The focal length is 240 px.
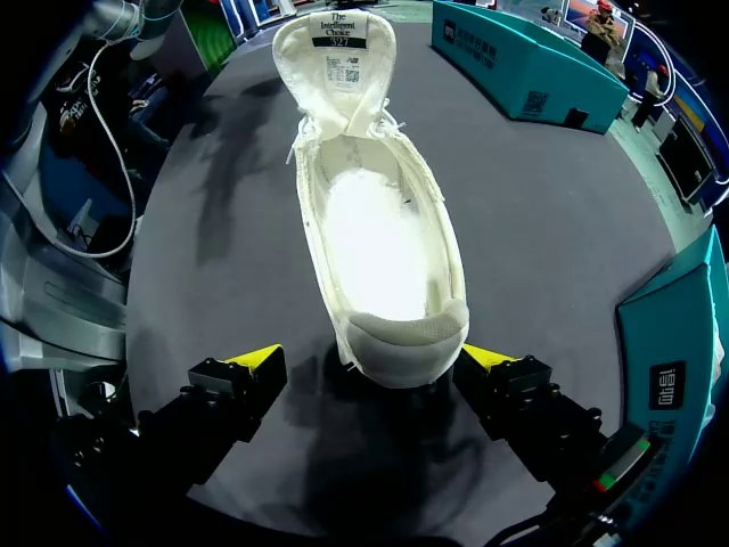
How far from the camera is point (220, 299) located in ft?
0.678

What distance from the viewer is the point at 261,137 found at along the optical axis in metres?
0.294

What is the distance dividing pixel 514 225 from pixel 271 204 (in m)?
0.255

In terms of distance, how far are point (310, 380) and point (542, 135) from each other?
43.7cm

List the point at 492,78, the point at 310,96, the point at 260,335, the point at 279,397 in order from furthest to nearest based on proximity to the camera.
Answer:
the point at 492,78 > the point at 260,335 > the point at 279,397 > the point at 310,96

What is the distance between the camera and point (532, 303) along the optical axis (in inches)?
7.12

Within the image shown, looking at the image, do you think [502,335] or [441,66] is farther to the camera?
[441,66]

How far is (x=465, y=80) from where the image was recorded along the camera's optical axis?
12.82 inches

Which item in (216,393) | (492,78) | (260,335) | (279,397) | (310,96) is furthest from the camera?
(492,78)

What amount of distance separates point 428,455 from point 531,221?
0.242 meters

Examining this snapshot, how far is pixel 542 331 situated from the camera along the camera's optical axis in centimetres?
17.1

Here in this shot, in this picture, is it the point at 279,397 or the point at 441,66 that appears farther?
the point at 441,66

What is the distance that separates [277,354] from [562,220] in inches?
11.72

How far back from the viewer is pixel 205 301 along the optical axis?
20.7 cm

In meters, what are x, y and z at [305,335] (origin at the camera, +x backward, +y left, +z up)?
(-0.189, 0.053, -0.061)

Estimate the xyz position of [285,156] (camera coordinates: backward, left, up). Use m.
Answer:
(-0.269, 0.105, 0.132)

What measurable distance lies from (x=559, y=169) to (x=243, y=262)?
407mm

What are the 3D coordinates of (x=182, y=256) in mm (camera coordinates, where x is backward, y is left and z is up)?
(-231, 228, 6)

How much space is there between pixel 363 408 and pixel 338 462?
2.25 inches

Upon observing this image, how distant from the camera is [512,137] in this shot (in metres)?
0.259

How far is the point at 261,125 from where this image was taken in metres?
0.307

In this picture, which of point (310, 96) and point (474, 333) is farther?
point (474, 333)

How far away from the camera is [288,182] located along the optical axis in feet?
0.825
